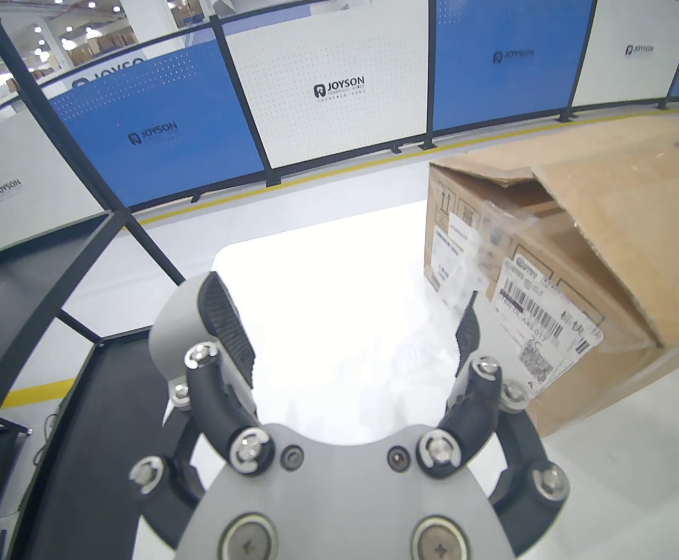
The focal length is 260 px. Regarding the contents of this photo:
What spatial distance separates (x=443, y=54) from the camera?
6.097ft

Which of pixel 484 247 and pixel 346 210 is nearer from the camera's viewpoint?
pixel 484 247

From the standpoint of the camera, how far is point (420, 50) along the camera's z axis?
182.6 cm

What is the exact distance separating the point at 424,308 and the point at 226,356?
29.3 cm

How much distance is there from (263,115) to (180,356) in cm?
239.7

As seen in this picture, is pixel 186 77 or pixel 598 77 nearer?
pixel 186 77

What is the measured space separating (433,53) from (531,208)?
243.0 cm

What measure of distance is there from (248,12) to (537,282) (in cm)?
238.3

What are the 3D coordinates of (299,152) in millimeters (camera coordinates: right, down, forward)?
(-405, -1131, 2211)

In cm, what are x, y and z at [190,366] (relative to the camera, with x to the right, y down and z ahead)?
(-4.4, 2.5, 7.1)

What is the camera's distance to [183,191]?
220.8cm

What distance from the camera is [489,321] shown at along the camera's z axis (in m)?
0.100

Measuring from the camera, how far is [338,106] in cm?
201.7

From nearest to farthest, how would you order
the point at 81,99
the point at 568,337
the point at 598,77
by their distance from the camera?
the point at 568,337
the point at 81,99
the point at 598,77

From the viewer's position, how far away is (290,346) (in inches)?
12.93

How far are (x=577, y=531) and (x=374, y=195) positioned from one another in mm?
1901

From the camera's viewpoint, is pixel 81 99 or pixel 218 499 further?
pixel 81 99

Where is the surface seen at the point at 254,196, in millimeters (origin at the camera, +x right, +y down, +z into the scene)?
(-794, -735, 2192)

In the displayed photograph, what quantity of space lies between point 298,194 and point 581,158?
2.053 metres

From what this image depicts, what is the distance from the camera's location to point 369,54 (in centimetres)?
180.5

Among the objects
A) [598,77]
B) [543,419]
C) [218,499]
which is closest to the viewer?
[218,499]

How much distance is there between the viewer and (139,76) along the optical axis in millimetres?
1619

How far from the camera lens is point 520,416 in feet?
0.245
